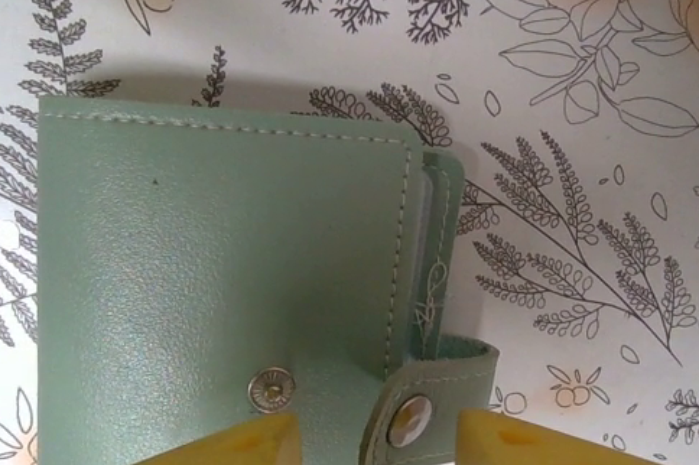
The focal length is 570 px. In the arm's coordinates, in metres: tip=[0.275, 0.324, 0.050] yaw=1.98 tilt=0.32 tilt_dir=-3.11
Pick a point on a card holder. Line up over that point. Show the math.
Card holder: at (226, 295)
Spot straight below the gripper: (374, 419)
Gap right in the picture ≈ -0.026 m
Gap up in the picture ≈ 0.021 m
Picture right, in the arm's axes = (cos(yaw), sin(yaw)) = (cos(1.98), sin(1.98)) = (-0.398, 0.917)
Picture up, in the arm's axes = (-sin(yaw), cos(yaw)) = (-0.917, -0.398)
Move = gap right × picture right + gap up × picture up = -0.026 × (-0.398, 0.917) + 0.021 × (-0.917, -0.398) = (-0.009, -0.032) m
Target = tip + move = (0.275, 0.324) + (-0.009, -0.032) = (0.266, 0.292) m
Length of the move = √((-0.009)² + (-0.032)²) = 0.033 m
Lined up before moving (within 0.02 m)? 0.033 ≥ 0.02, so no
